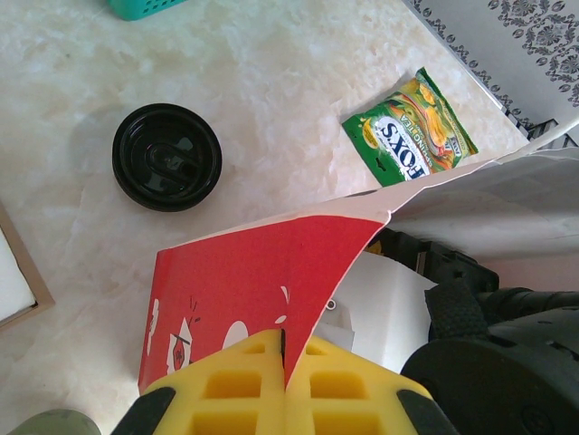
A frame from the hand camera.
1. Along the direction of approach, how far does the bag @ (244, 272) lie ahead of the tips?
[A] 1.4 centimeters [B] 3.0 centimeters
B
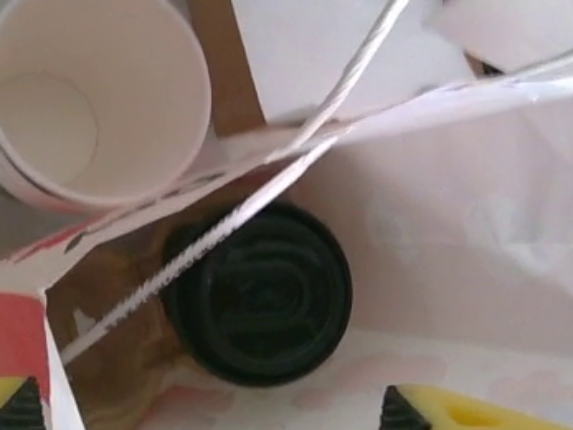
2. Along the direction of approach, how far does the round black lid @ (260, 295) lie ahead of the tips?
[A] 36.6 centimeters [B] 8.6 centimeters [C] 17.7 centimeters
C
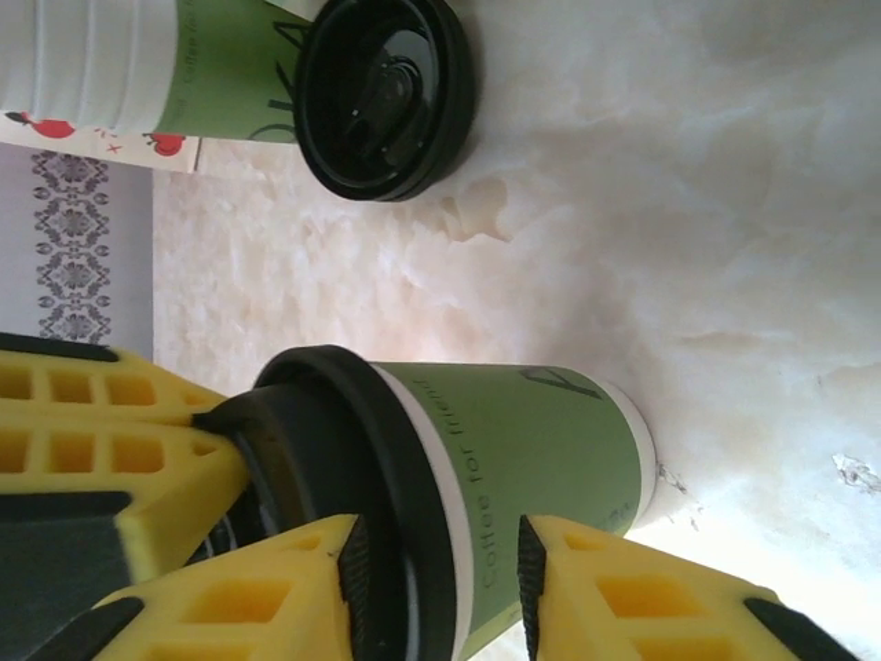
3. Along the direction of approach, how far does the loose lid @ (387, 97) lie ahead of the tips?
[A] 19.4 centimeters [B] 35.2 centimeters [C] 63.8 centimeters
A
